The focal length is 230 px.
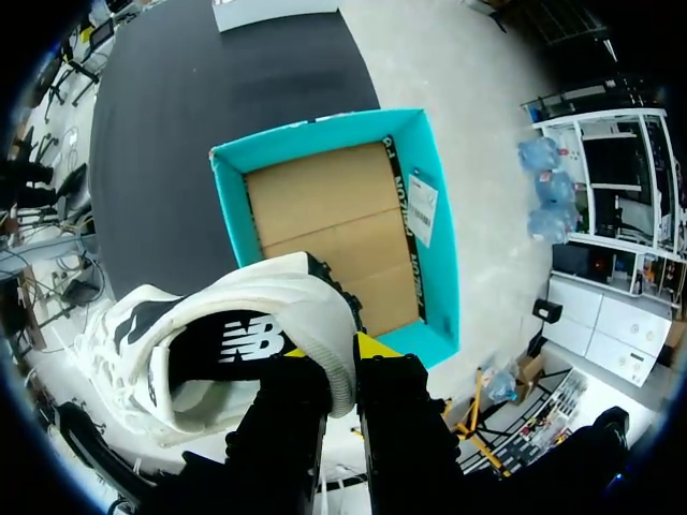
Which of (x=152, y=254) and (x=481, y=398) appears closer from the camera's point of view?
(x=152, y=254)

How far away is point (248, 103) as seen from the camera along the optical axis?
337mm

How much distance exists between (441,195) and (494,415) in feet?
11.041

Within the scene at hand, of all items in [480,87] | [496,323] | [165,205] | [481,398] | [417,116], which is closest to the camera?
[417,116]

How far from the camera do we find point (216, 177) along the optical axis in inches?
8.44

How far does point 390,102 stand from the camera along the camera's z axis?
3.807 feet

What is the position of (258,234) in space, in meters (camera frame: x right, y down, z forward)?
(-0.154, -0.033, 0.381)

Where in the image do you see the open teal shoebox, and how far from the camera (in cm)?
(443,247), 33.0 cm

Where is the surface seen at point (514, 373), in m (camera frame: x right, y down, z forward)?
(2.020, 1.446, 1.855)

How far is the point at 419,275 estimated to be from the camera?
43.6 cm

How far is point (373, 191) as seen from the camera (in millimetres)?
417

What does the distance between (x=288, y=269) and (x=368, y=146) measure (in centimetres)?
34.1

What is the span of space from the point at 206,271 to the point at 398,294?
391 millimetres

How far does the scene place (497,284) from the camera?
62.90 inches

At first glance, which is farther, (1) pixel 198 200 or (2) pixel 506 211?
(2) pixel 506 211

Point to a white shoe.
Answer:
(232, 338)

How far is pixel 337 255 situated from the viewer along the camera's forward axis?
0.423 m

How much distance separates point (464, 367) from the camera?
1.677 meters

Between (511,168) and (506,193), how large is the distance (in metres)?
0.252
